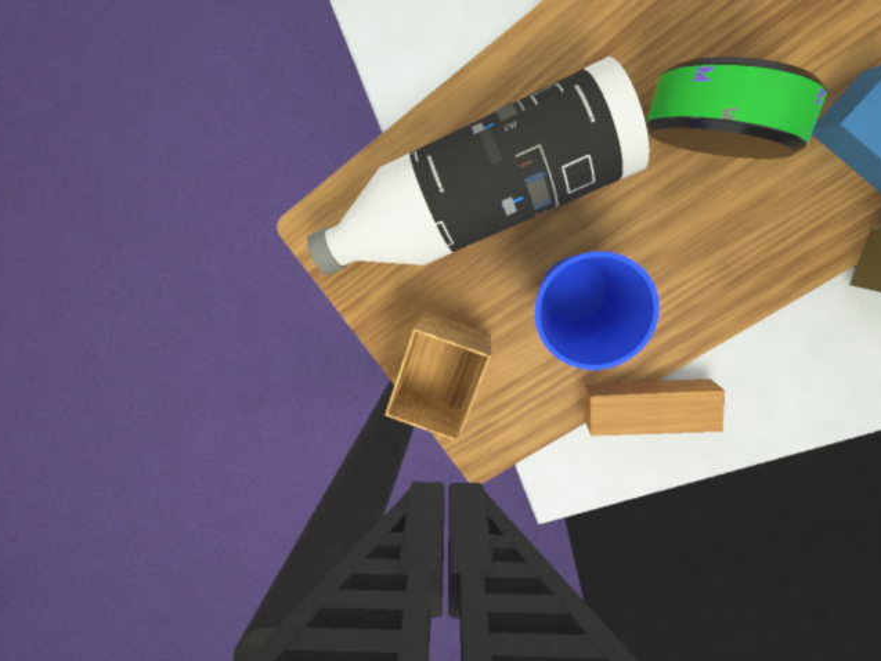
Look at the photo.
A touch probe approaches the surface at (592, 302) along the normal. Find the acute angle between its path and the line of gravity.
1 deg
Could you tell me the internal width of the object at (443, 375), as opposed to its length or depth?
5 cm
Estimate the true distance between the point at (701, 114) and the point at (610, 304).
13 cm
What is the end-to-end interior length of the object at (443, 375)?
6 cm
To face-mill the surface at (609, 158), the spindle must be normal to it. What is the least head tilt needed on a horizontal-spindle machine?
55 deg
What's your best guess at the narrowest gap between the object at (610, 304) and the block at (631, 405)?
4 cm
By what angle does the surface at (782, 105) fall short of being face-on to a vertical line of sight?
11 deg
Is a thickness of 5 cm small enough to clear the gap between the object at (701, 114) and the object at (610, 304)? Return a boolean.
true
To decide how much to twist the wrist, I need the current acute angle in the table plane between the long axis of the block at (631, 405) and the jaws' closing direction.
5 deg
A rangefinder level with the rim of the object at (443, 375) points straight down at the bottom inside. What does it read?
5 cm
